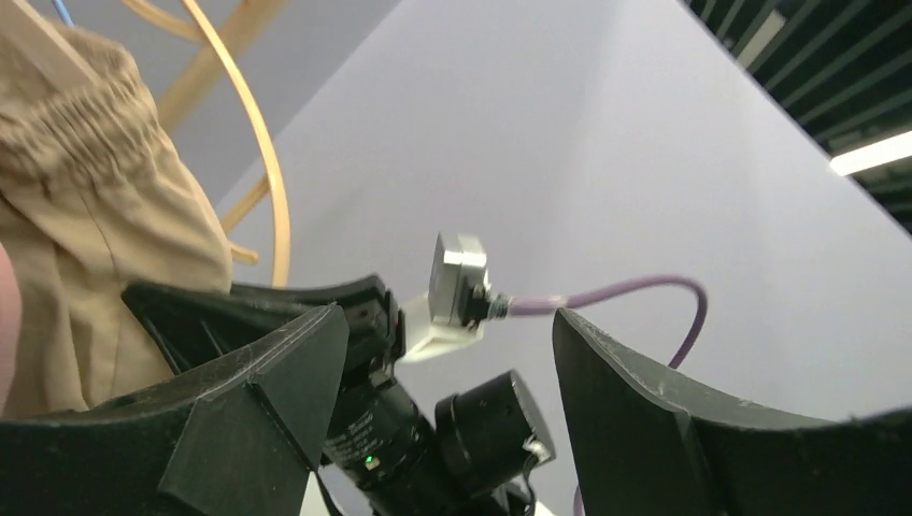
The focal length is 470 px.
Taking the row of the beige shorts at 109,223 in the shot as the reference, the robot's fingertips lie below it.
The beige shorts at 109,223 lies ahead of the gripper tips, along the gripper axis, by 6.3 cm.
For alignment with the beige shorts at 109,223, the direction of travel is left.
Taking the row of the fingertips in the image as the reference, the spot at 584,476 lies below it.
